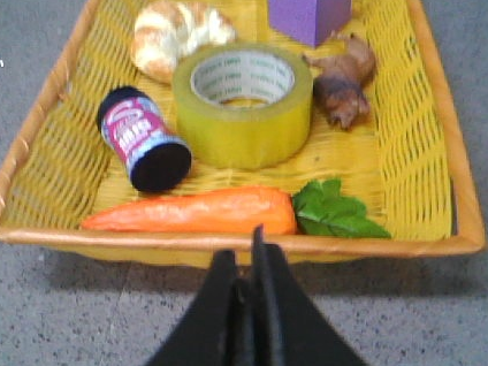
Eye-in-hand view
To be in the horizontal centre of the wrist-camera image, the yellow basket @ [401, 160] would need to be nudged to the left.
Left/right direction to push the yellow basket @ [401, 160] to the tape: left.
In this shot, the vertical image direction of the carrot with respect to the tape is down.
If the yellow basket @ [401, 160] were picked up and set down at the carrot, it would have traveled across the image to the left.
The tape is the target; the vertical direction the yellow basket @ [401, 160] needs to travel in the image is up.
